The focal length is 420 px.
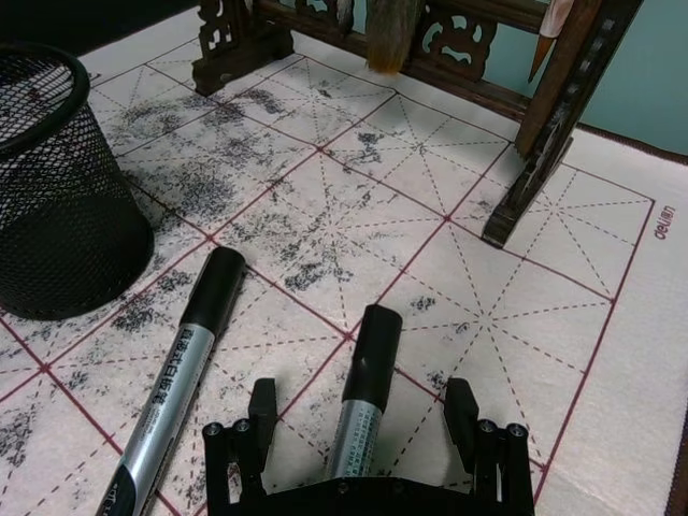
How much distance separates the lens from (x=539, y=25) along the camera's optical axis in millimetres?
202

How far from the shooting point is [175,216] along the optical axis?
0.845ft

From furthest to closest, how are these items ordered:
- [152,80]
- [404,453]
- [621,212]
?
1. [152,80]
2. [621,212]
3. [404,453]

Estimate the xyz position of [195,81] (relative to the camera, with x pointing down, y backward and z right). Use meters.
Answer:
(-0.142, -0.338, -0.117)

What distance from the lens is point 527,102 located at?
23.5 cm

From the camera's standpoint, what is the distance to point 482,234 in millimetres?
250

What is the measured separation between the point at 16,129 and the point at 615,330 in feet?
1.031

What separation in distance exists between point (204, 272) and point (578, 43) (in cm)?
21.1

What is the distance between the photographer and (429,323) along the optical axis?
0.709 feet

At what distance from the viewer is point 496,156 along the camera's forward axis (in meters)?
0.302

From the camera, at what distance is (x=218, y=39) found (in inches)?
13.13

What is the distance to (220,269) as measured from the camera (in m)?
0.215

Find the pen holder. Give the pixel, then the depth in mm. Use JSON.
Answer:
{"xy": [53, 195], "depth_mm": 170}

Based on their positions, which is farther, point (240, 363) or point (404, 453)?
point (240, 363)

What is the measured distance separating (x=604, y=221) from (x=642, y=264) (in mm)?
35

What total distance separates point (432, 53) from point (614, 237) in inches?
6.14

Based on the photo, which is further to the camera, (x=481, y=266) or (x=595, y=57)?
(x=481, y=266)

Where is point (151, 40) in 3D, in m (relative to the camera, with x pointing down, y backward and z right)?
(-0.207, -0.399, -0.181)
